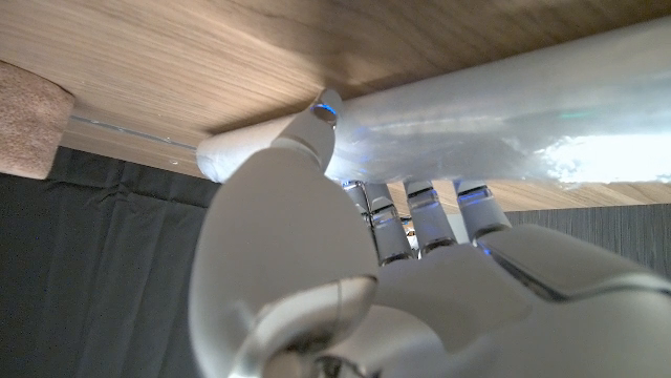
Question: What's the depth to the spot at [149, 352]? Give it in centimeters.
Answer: 59.5 centimeters.

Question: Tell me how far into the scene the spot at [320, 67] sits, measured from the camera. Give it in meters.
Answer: 0.099 meters.

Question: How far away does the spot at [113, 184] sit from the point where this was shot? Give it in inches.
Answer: 22.7 inches.

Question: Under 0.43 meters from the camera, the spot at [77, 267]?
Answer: Nope.

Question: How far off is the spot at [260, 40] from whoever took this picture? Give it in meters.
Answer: 0.091 meters.

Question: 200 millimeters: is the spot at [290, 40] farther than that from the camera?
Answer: Nope.

